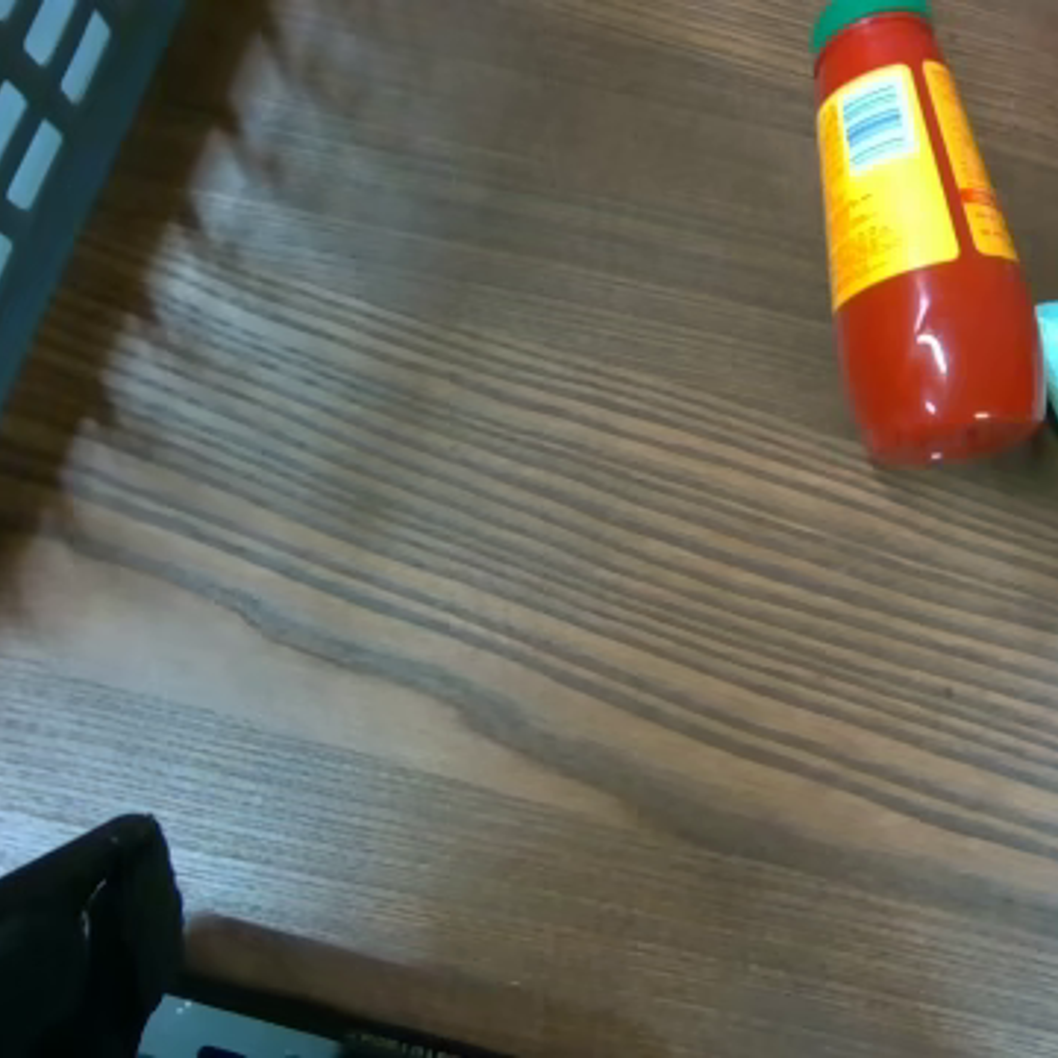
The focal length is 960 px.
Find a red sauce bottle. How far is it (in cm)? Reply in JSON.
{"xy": [936, 312], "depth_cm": 28.4}
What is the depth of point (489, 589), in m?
0.331
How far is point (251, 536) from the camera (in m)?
0.330
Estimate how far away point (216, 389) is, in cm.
33.3
